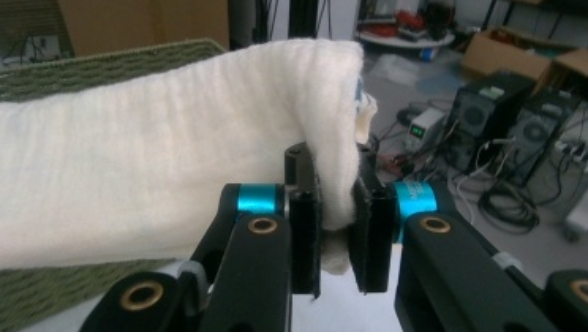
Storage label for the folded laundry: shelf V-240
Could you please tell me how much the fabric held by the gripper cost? I can't tell from the photo
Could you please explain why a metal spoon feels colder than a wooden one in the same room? Metal conducts heat away from your hand faster than wood does.
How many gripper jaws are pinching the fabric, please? Two
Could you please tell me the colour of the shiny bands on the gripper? Bright blue
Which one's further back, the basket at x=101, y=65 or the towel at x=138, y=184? The basket
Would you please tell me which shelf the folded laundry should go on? The folded laundry should go on shelf V-240.
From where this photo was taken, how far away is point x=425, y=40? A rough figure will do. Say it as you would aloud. Two hundred sixty-four centimetres
